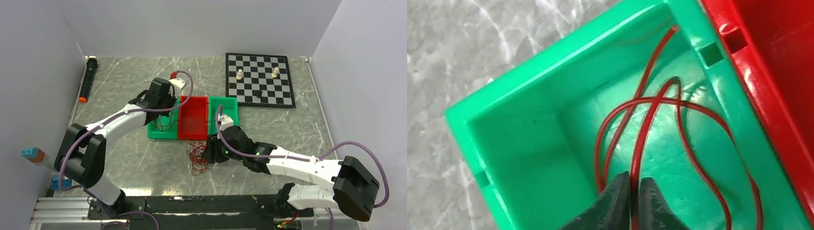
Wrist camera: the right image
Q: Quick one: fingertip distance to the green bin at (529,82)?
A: 2.5 in
